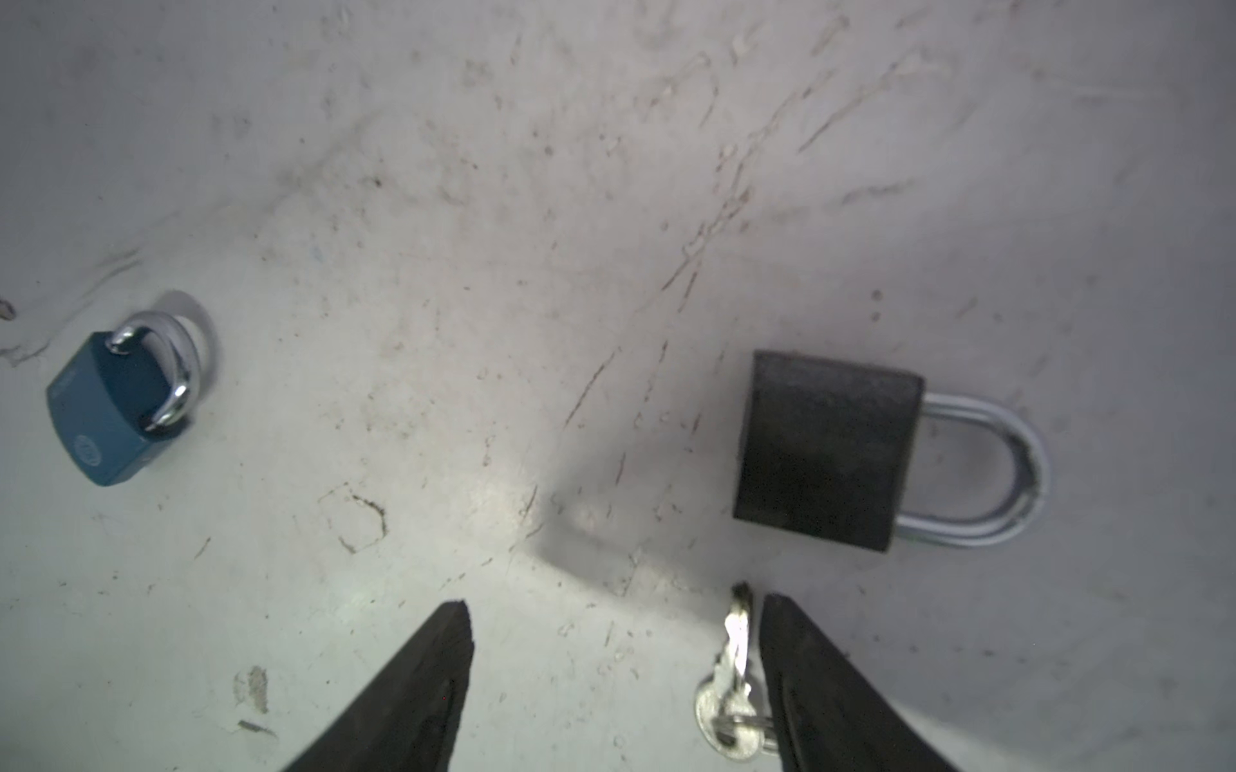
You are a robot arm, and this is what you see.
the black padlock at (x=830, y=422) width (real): 3.1 cm
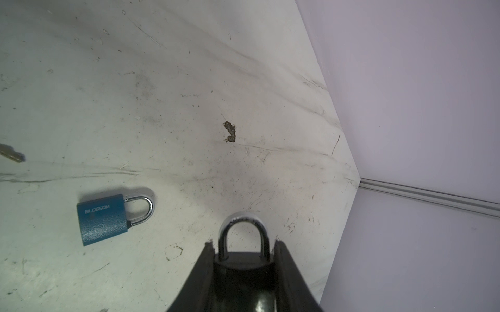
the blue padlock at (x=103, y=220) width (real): 3.7 cm
